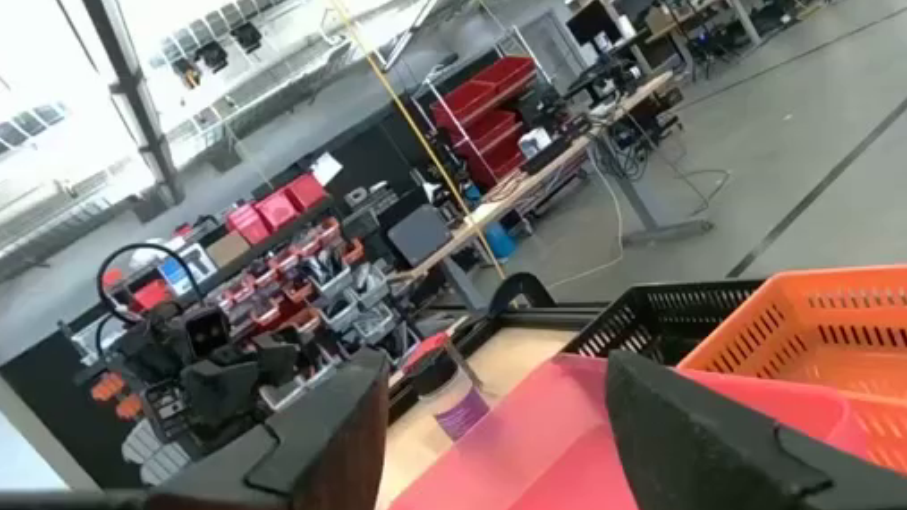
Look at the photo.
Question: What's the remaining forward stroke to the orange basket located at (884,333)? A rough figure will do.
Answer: 0.21 meters

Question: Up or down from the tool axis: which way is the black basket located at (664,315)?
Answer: down

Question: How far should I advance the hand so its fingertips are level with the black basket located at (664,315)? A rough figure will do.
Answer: 0.36 meters

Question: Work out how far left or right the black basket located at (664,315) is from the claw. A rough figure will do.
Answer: 0.18 meters right

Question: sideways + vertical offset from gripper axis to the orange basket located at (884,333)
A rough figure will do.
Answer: 0.25 meters right, then 0.09 meters down

